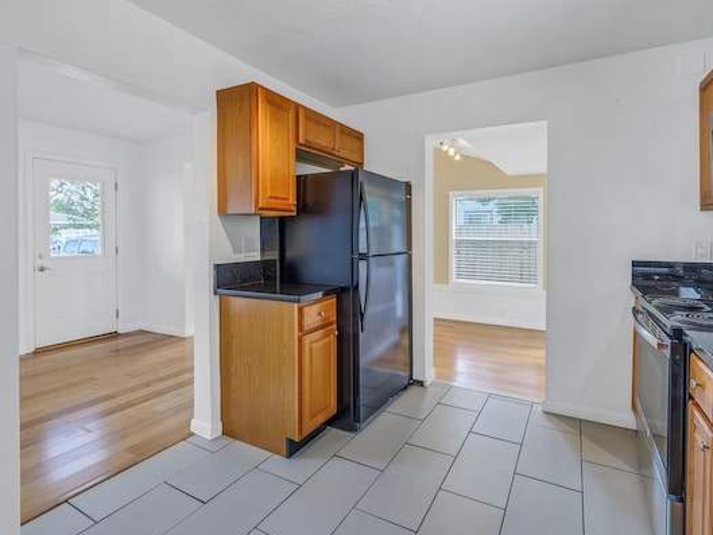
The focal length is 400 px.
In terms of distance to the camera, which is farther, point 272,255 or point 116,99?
point 116,99

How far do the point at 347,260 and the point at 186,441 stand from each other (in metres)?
1.51

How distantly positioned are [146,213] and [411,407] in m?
4.27

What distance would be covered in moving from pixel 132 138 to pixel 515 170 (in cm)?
489

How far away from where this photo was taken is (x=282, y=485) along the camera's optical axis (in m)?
2.04

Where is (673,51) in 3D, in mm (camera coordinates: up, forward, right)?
(1330, 2371, 1955)

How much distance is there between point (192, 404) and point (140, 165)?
3599 millimetres

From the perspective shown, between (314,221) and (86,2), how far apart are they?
159 centimetres

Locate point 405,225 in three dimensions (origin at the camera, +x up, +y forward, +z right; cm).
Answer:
(33, 315, 39)

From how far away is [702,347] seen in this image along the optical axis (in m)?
1.15

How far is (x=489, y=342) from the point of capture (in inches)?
185

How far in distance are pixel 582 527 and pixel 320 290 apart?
5.65 feet

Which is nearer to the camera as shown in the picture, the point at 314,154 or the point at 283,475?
the point at 283,475

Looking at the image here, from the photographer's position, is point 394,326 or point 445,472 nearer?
point 445,472

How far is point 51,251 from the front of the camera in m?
4.58

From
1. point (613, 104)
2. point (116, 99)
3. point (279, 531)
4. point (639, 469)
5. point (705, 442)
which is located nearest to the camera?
point (705, 442)

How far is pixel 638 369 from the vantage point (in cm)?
217

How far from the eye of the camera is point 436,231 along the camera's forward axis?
634 centimetres

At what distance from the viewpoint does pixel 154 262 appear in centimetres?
519

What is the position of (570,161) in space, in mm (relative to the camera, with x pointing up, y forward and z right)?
(734, 2679, 1481)

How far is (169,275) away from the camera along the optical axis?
5.08 meters

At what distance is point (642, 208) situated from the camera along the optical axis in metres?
2.49

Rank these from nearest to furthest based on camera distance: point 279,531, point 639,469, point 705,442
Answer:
point 705,442 → point 279,531 → point 639,469
